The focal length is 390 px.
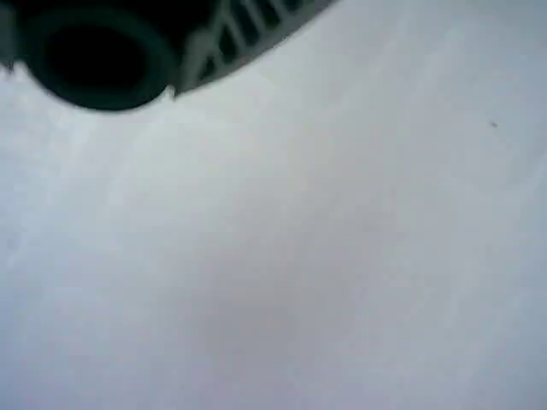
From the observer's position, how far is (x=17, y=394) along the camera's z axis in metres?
0.255

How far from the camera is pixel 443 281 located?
0.936 ft

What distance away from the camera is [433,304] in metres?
0.282

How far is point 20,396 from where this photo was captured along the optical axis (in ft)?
0.836

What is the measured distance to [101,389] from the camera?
25.9 centimetres

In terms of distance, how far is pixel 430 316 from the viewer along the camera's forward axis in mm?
280

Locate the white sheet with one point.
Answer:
(325, 257)

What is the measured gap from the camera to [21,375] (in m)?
0.257

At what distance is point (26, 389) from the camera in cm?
25.6
